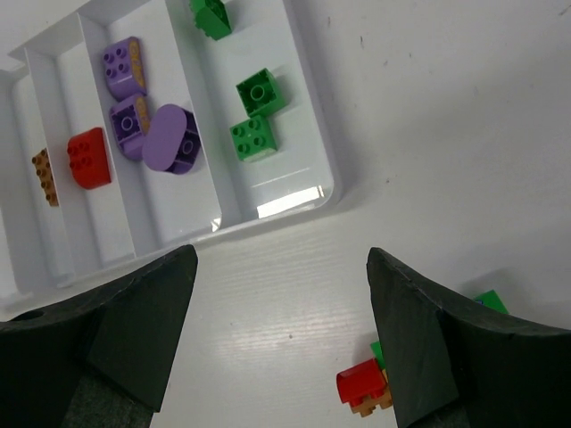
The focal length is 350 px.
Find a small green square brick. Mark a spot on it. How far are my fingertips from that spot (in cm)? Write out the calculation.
Where the fingertips would meet: at (280, 255), depth: about 14.9 cm
Small green square brick: at (252, 135), depth: about 30.8 cm
Ahead = object depth - fingertip depth = 30.8 - 14.9 = 15.9 cm
Right of the fingertips: about -3.0 cm
Down from the fingertips: about -8.6 cm
Total distance = sqrt(ahead^2 + right^2 + down^2) = sqrt(15.9^2 + (-3.0)^2 + (-8.6)^2) = 18.3 cm
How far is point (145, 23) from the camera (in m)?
0.37
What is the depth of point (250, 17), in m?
0.33
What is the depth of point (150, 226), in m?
0.36
